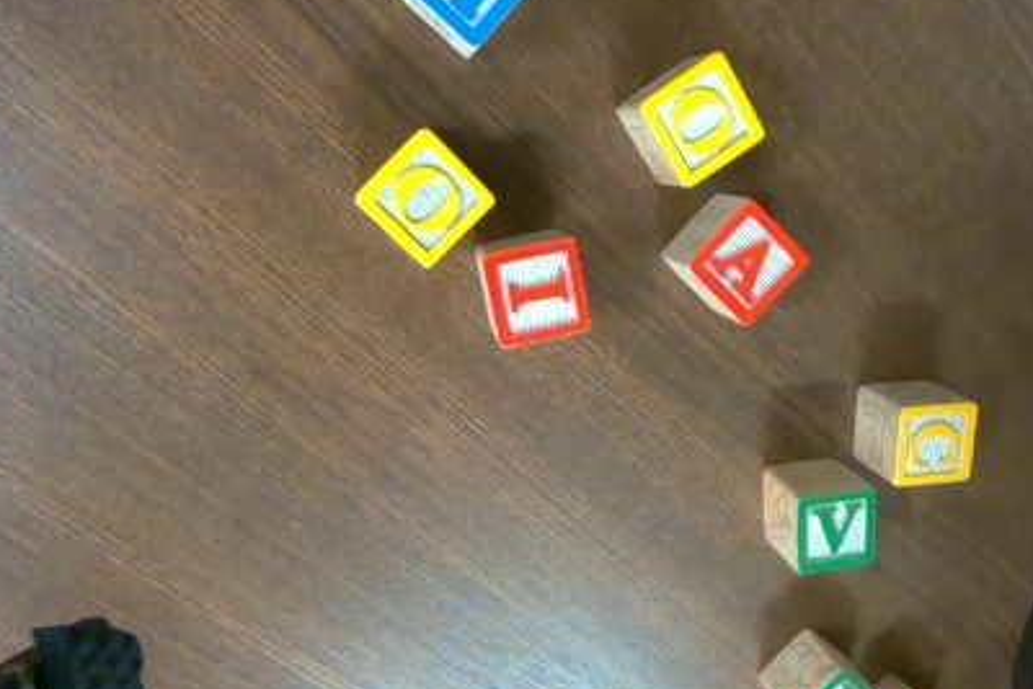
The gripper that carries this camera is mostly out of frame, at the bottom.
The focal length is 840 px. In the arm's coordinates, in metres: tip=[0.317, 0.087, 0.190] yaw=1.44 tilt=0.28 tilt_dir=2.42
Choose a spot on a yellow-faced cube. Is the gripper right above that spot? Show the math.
Yellow-faced cube: pixel (427, 199)
Where the gripper would land: (455, 333)
Gap right in the picture ≈ -0.009 m
Gap up in the picture ≈ 0.046 m
Picture right, in the arm's axes = (cos(yaw), sin(yaw)) = (cos(1.44), sin(1.44)) = (0.130, 0.991)
Picture up, in the arm's axes = (-sin(yaw), cos(yaw)) = (-0.991, 0.130)
Move = gap right × picture right + gap up × picture up = -0.009 × (0.130, 0.991) + 0.046 × (-0.991, 0.130) = (-0.047, -0.003) m
Goal = tip + move = (0.317, 0.087) + (-0.047, -0.003) = (0.270, 0.084) m
Length of the move = √((-0.047)² + (-0.003)²) = 0.047 m
Lined up (within 0.02 m)? 0.047 ≥ 0.02, so no
